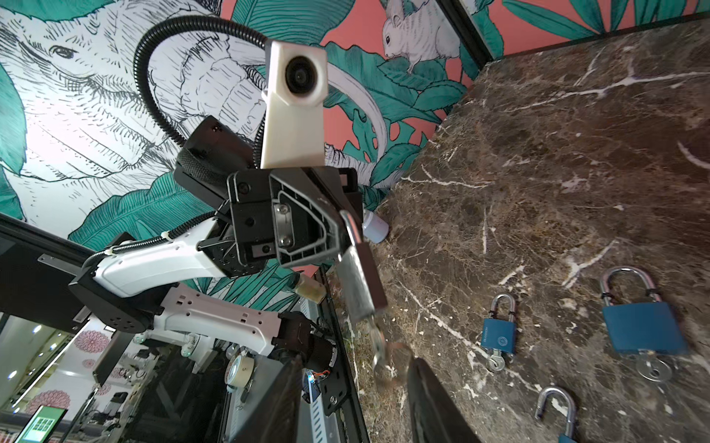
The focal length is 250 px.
Input: If you sort the blue padlock @ (x=499, y=329) and the grey padlock @ (x=363, y=291) by negative x ascending, which is at index 0, the grey padlock @ (x=363, y=291) or the blue padlock @ (x=499, y=329)?
Output: the blue padlock
Input: Would it be incorrect to say the grey padlock @ (x=363, y=291) sits farther from the lens than the blue padlock @ (x=499, y=329)?
Output: yes
Input: Suppose the grey padlock @ (x=363, y=291) is pushed on its left side, camera view. Does it slide toward the blue padlock @ (x=499, y=329)?
Output: yes
